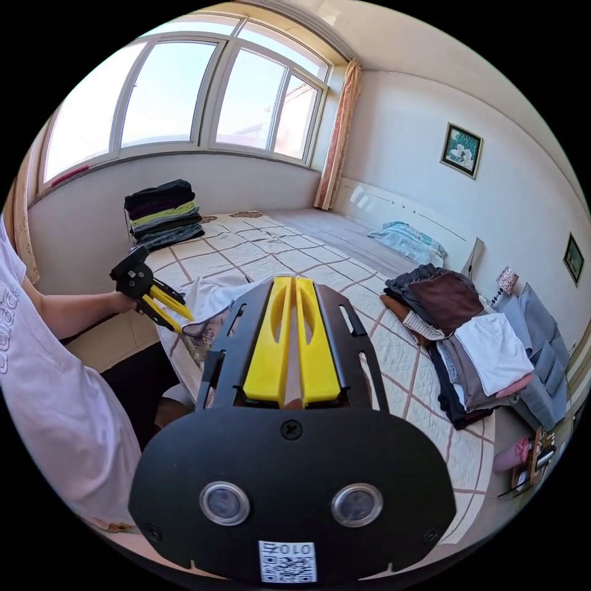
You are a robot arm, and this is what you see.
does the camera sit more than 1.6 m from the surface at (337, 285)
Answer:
no
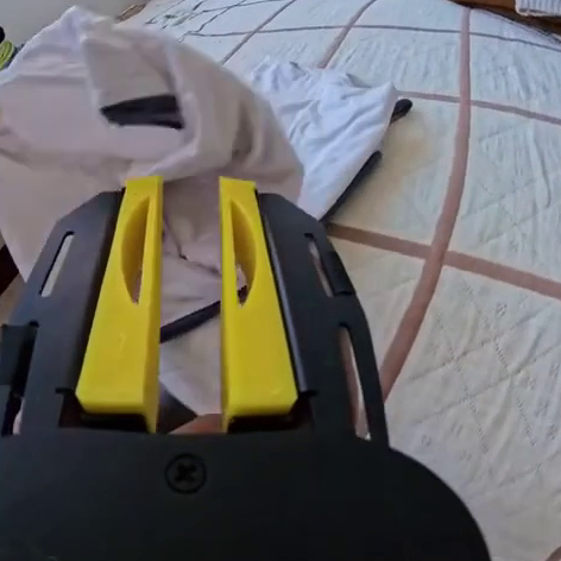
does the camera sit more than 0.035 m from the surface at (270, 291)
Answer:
yes
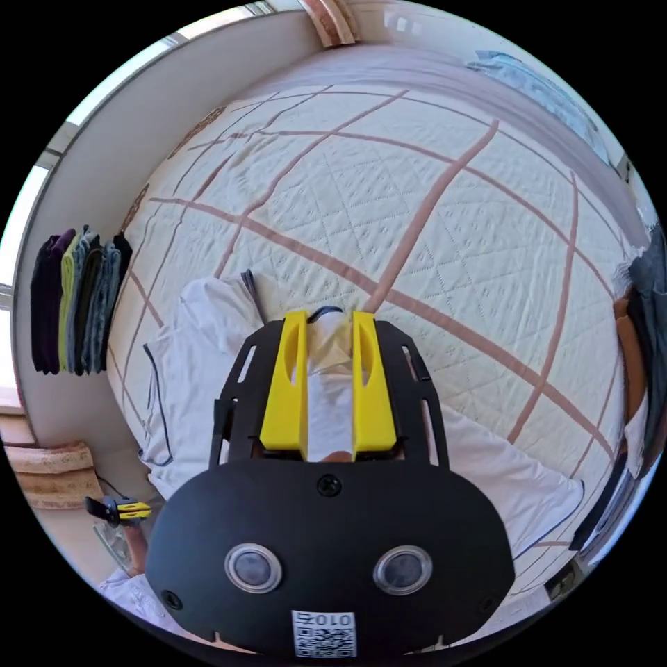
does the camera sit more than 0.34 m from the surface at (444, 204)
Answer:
no
